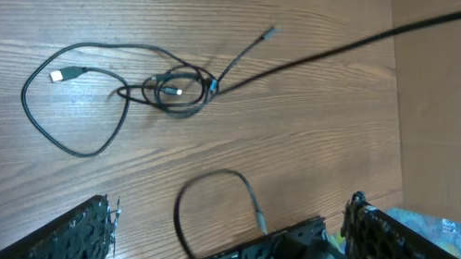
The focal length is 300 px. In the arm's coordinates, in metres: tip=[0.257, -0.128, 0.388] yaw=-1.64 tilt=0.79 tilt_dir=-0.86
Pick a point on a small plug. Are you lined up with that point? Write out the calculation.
Small plug: pixel (68, 73)
Spot straight below the gripper: (64, 144)
Offset right in the picture ~ 0.000 m
Offset up in the picture ~ 0.101 m
Picture right, in the arm's axes = (cos(yaw), sin(yaw)) = (cos(-1.64), sin(-1.64)) = (-0.069, -0.998)
Picture up, in the arm's axes = (-sin(yaw), cos(yaw)) = (0.998, -0.069)
Move = offset right * picture right + offset up * picture up = 0.000 * (-0.069, -0.998) + 0.101 * (0.998, -0.069) = (0.101, -0.007) m
New position = tip + move = (0.257, -0.128) + (0.101, -0.007) = (0.358, -0.135) m
Distance to move = sqrt(0.101**2 + (-0.007)**2) = 0.101 m
Lined up (within 0.02 m)? 0.101 >= 0.02, so no
